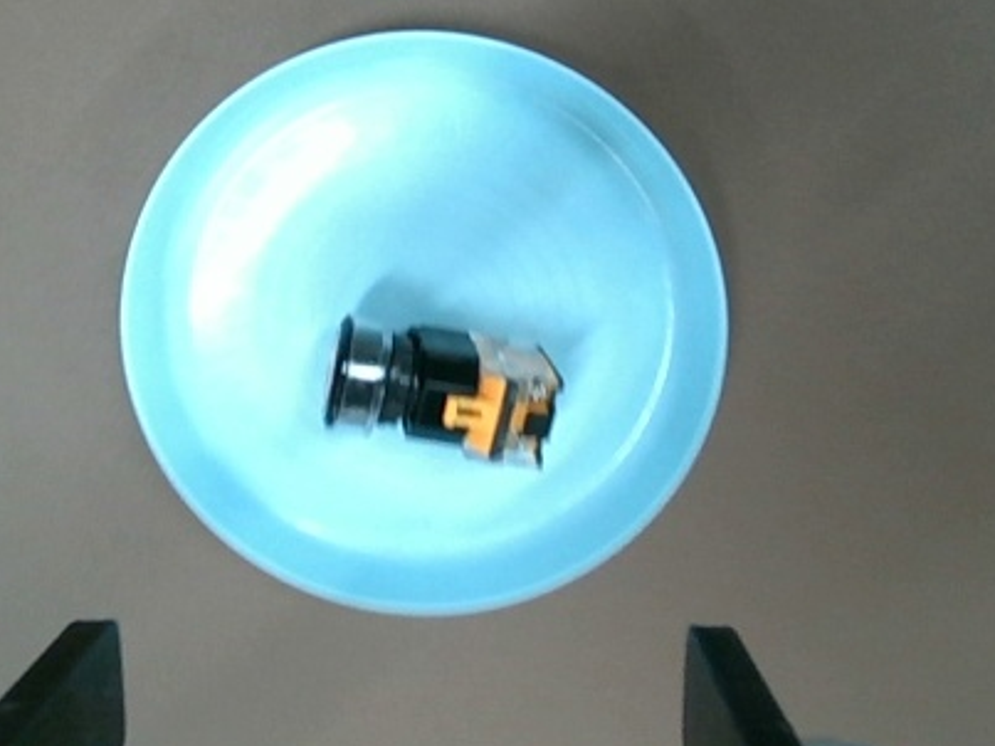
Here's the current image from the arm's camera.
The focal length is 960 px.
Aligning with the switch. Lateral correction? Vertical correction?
right 0.5 cm / up 3.0 cm
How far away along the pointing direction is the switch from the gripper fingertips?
11.4 cm
